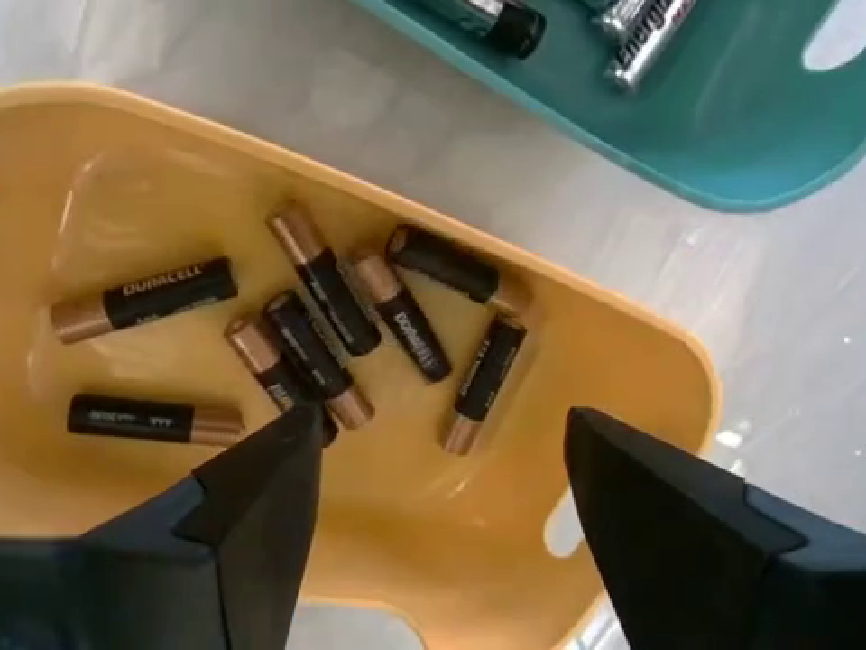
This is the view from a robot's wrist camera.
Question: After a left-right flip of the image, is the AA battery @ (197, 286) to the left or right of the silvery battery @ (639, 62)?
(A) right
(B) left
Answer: A

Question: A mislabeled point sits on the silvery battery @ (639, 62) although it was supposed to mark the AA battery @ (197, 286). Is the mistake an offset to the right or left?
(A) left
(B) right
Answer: B

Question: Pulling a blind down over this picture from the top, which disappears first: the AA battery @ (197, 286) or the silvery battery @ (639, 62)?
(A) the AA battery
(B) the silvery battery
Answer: B

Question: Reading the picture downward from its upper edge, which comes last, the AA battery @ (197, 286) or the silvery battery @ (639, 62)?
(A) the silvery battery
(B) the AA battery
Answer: B

